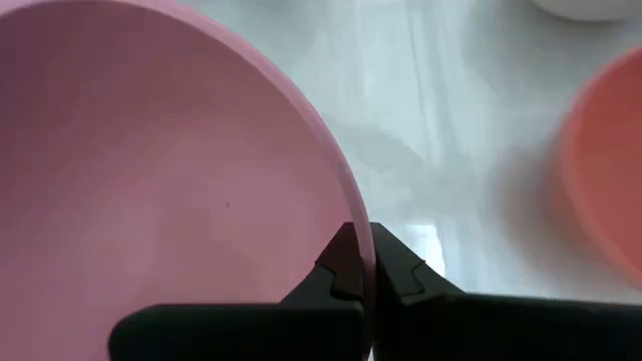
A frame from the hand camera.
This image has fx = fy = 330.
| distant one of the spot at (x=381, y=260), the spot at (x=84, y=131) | the spot at (x=84, y=131) |
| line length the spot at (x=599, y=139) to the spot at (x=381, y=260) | 21.4 cm |
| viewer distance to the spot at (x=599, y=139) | 20.7 cm |
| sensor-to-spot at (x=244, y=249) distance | 12.9 cm |
